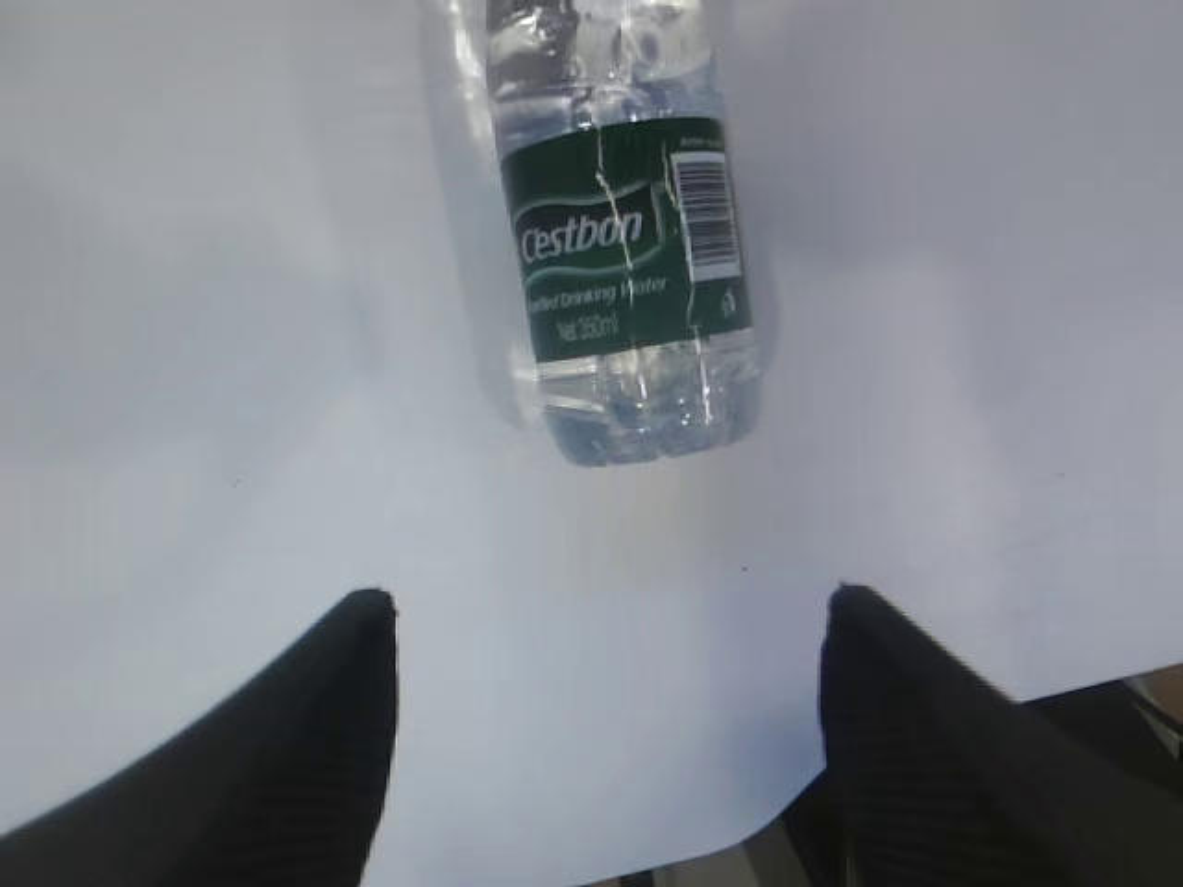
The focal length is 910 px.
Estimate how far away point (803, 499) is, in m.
0.285
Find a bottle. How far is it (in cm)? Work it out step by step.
Location: (605, 106)
Edges: (514, 239), (732, 205)
Size in the image = √((732 - 514)² + (239 - 205)²) = 221 px
Actual size ≈ 5.5 cm
Distance = focal length · actual size / size in the image = 910 · 5.5 / 221 = 22.6 cm
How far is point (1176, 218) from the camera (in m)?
0.283
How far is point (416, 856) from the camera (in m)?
0.287
